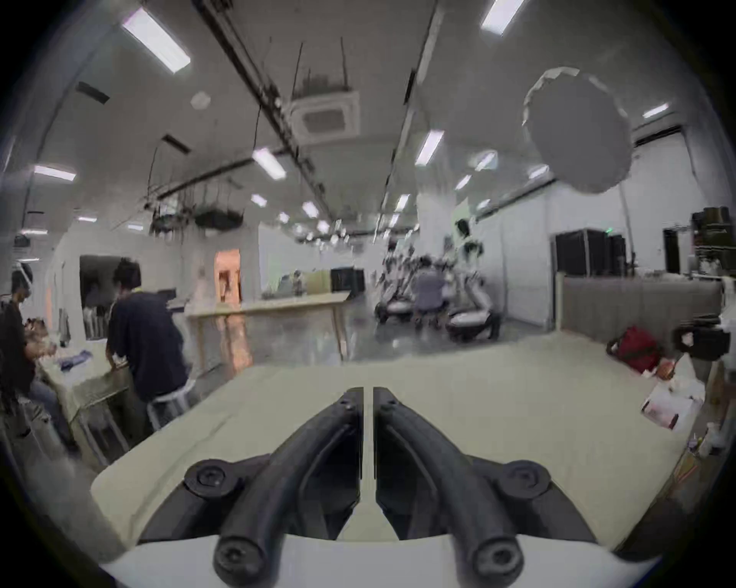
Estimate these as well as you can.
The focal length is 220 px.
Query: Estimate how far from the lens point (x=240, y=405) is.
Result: ~70.2 centimetres
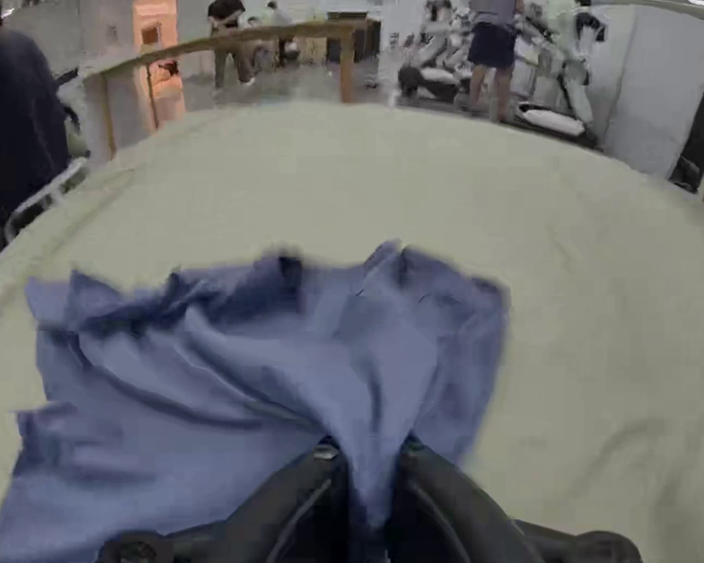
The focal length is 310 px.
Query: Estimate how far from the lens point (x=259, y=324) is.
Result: ~18.0 centimetres
